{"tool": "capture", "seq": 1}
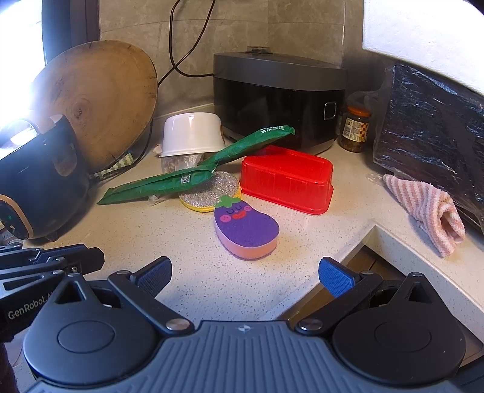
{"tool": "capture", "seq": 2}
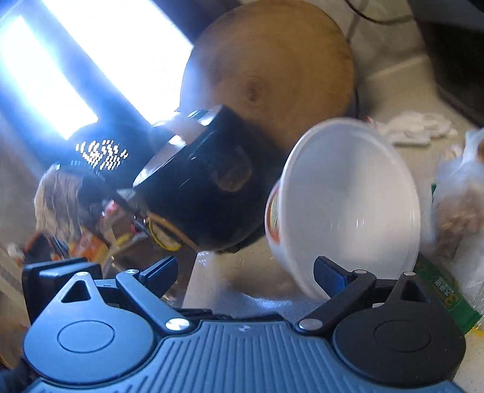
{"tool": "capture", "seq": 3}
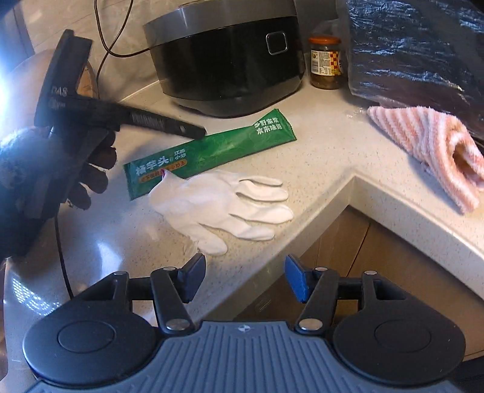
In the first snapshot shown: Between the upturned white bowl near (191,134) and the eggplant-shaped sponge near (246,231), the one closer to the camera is the eggplant-shaped sponge.
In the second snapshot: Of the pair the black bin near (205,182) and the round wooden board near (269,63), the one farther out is the round wooden board.
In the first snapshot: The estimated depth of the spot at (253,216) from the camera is 12.6 inches.
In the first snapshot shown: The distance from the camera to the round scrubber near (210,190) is 15.6 inches.
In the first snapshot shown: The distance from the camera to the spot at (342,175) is 18.6 inches.
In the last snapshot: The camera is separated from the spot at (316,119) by 13.7 inches.
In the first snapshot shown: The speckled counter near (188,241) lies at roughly 12.9 inches from the camera.
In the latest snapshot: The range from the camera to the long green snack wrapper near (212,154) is 11.6 inches.
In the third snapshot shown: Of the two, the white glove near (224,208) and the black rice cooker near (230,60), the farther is the black rice cooker.
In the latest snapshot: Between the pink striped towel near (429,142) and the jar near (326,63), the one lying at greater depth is the jar.
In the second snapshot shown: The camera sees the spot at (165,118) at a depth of 11.7 inches.
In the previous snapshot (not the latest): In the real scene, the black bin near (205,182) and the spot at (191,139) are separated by 2.2 inches, point to point.
